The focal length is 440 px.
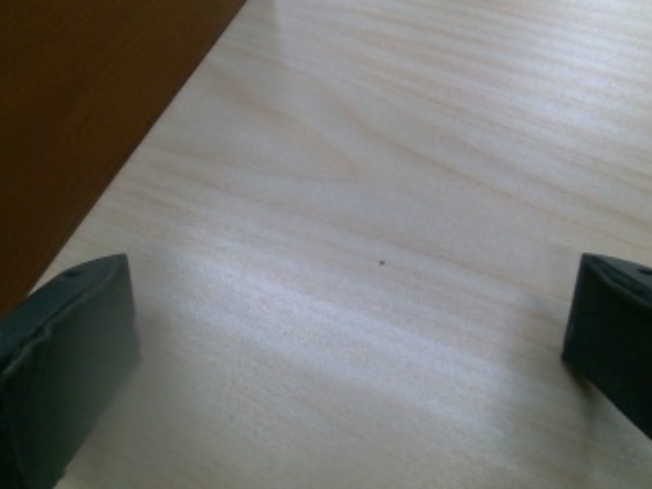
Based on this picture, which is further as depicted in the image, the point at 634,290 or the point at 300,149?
the point at 300,149

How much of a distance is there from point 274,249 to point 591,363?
7.4 cm

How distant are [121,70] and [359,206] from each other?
0.076m

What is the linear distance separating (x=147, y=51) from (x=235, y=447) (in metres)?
0.110

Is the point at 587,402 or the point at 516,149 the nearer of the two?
the point at 587,402

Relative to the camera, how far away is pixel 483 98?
14.0 centimetres

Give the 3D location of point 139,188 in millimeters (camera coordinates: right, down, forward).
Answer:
(-53, -16, 124)

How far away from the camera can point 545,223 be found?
120 mm

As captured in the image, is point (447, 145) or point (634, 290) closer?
point (634, 290)

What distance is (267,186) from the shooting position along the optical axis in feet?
0.410

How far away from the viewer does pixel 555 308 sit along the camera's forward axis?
4.32 inches

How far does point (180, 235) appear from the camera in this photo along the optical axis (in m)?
0.118

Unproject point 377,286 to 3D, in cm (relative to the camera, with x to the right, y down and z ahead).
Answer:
(1.3, 1.0, 11.2)

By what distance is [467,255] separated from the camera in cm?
11.6

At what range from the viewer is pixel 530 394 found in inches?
3.96

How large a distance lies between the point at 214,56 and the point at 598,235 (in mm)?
129

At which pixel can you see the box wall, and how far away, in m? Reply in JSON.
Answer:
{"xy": [3, 133], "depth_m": 0.095}

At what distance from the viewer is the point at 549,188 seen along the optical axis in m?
0.125
